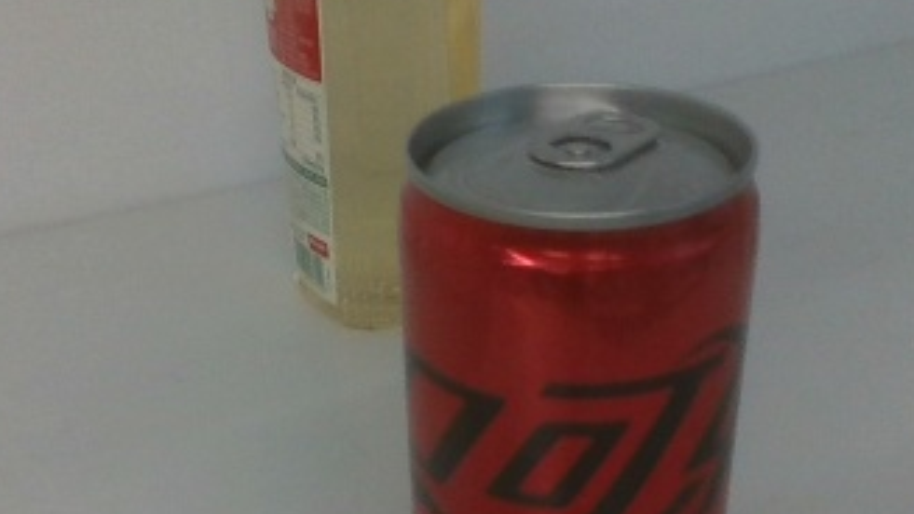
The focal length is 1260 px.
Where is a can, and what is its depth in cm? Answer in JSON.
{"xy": [577, 202], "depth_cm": 17.5}
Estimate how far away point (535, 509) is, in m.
0.20
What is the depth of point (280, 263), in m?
0.52
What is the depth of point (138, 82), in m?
0.52
